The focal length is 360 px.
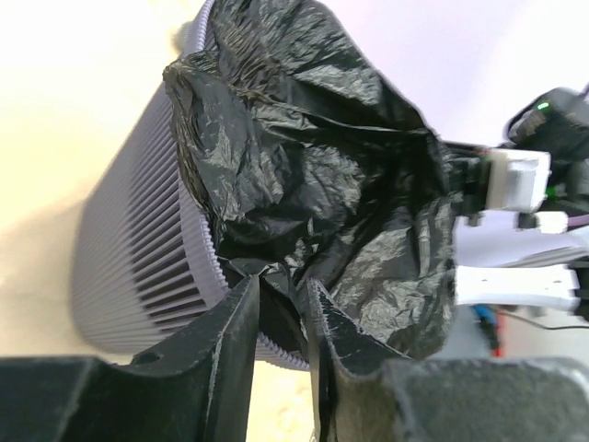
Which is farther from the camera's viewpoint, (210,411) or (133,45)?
(133,45)

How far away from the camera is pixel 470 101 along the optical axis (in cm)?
72.3

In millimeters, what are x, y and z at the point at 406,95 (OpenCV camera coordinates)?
(226, -275, 763)

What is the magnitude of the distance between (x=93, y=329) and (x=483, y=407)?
0.362 meters

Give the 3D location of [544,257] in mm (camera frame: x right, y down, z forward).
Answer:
(598, 82, 870)

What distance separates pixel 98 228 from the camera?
0.303 meters

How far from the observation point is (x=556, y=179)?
0.372 metres

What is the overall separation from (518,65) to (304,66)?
61.8cm

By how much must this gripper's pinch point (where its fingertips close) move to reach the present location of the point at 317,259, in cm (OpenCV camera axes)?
(1.7, -0.6, 4.0)

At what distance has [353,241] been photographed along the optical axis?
0.208 metres

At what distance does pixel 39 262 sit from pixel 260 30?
1.030 feet

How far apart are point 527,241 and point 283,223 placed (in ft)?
2.951

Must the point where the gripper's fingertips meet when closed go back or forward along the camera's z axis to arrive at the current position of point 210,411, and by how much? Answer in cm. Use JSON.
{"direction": "back", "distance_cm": 7.6}

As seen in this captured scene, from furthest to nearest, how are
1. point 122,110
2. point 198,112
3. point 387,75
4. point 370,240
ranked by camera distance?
point 387,75, point 122,110, point 370,240, point 198,112

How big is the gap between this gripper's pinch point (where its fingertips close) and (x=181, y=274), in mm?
58

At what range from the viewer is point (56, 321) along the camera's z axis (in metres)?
0.347

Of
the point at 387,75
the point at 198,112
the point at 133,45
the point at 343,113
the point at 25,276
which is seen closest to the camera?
the point at 198,112

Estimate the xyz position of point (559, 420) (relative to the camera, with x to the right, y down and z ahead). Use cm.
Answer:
(2.2, 1.7, 3.1)

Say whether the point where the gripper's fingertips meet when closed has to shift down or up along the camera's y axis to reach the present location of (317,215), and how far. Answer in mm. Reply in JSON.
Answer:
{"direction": "up", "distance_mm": 29}

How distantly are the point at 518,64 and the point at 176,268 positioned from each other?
734 mm

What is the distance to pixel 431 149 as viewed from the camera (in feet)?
0.836

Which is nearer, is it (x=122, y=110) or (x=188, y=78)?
(x=188, y=78)

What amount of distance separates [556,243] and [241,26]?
931 millimetres

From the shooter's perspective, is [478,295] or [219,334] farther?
[478,295]

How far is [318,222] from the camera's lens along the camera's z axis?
0.648 feet

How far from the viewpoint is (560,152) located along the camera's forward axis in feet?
1.153

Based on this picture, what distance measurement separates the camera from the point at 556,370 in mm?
33
